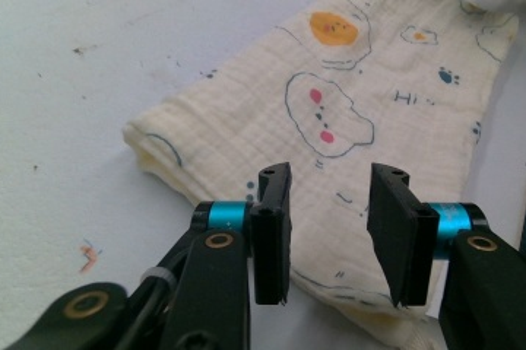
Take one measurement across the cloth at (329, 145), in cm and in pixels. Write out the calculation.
True span ≈ 15.6 cm
Edges: (165, 99), (462, 183)
Span in pixels = √((462 - 165)² + (183 - 99)²) = 309 px
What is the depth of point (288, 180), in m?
0.091
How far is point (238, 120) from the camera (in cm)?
14.9
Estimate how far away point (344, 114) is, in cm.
18.6
